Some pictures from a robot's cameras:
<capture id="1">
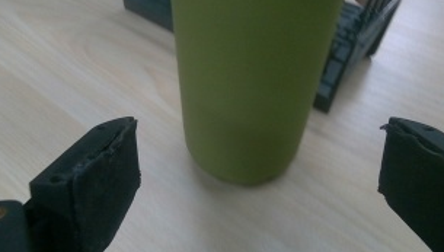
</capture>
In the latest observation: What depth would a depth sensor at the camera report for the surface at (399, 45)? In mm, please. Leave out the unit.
288
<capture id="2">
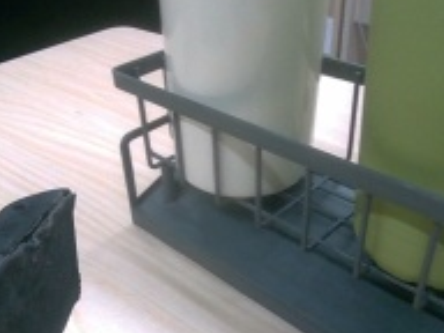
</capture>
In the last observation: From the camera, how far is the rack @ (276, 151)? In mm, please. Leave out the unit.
208
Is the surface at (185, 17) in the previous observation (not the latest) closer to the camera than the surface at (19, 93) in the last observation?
yes
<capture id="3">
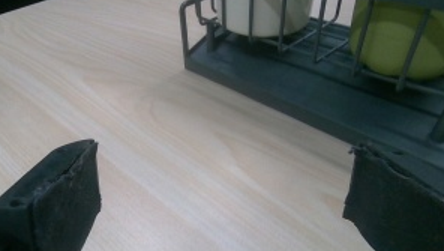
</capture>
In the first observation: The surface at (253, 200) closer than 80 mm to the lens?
no
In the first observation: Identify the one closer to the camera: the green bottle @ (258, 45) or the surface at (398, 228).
green bottle @ (258, 45)
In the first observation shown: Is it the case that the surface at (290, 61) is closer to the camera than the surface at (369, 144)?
yes
